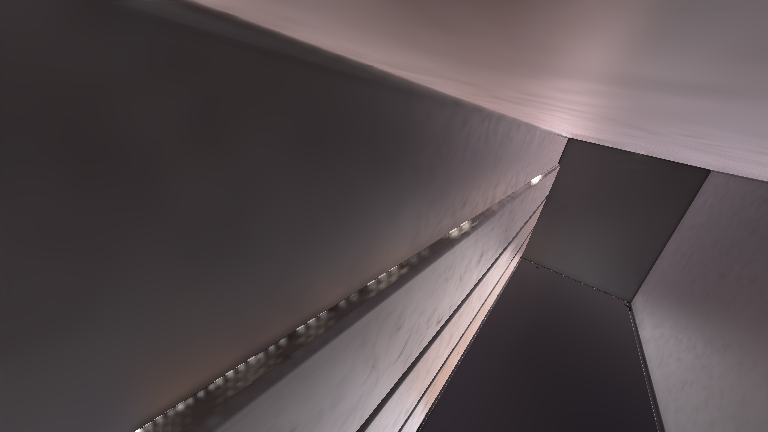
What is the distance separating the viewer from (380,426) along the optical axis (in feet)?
1.405

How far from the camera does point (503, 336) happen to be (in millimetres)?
1298

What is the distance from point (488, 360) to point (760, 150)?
3.883 feet

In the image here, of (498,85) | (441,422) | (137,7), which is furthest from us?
(441,422)

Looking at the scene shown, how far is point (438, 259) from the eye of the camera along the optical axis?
1.168 feet

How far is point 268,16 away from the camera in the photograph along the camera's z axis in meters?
0.084

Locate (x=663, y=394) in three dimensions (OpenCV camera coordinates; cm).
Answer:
(102.5, 65.5, 112.6)

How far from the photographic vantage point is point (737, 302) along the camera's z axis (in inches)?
37.73

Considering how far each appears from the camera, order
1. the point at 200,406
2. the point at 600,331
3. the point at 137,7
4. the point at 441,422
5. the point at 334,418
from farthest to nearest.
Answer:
the point at 600,331
the point at 441,422
the point at 334,418
the point at 200,406
the point at 137,7

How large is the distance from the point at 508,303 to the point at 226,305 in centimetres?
161.7

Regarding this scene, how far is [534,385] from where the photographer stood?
1.084 metres

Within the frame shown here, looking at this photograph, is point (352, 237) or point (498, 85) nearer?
point (498, 85)

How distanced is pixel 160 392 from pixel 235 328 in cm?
3.7

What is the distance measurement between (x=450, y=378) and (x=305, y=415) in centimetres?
95.9

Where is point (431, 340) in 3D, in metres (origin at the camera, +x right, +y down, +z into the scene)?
(0.082, 0.215, 0.530)

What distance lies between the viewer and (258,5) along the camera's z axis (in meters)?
0.073

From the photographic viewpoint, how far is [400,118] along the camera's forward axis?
213 mm

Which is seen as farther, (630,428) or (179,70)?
(630,428)

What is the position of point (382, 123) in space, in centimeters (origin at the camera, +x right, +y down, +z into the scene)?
(-0.1, -5.9, 19.7)

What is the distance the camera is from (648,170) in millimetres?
1698

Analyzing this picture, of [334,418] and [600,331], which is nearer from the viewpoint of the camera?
[334,418]

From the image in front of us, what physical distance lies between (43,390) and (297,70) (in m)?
0.142

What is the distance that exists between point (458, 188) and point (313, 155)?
0.861 feet
